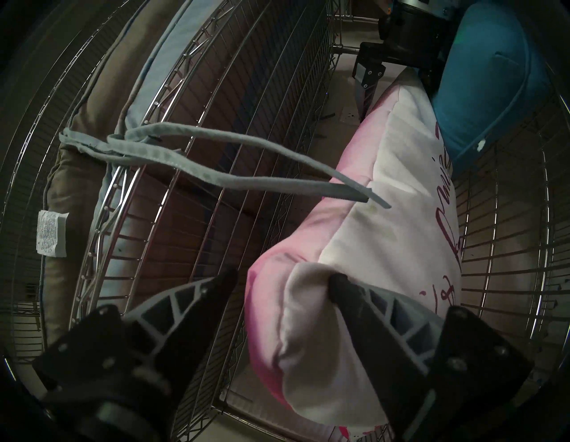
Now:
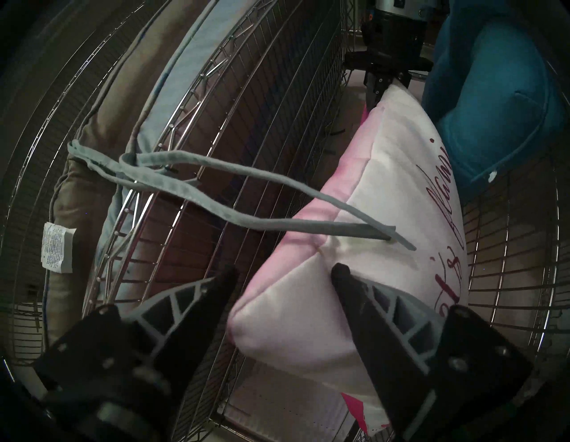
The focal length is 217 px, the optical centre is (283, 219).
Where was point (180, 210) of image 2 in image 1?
[169, 188]
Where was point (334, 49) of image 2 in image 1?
[320, 33]
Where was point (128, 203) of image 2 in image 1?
[117, 179]
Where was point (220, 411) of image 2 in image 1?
[222, 398]
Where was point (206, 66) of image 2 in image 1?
[189, 47]
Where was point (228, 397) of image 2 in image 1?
[230, 383]
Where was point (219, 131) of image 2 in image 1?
[204, 110]
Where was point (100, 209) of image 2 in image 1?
[92, 194]
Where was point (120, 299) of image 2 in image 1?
[112, 276]
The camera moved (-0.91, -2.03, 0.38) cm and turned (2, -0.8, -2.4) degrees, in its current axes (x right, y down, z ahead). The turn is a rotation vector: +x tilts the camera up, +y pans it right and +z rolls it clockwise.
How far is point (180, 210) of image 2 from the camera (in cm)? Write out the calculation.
Match in image 1: (169, 188)
Lens distortion: small
Corrected for the turn = (169, 188) rotated by (-2, 0.8, 2.4) degrees = (175, 191)
Parallax in y = 191 - 210 = -19 px
Pixels from centre = 191 - 219 = -28 px
Depth = (focal length * move down - pixels from centre * move ahead) / parallax = (217 * (-2.03) - (-28) * 0.38) / (-19) = (-440.51 - (-10.64)) / (-19) = -429.87 / (-19) = 22.6 cm
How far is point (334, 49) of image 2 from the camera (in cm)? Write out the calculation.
Match in image 1: (320, 33)
Lens distortion: too large to triangulate
Depth ~ 52.0 cm
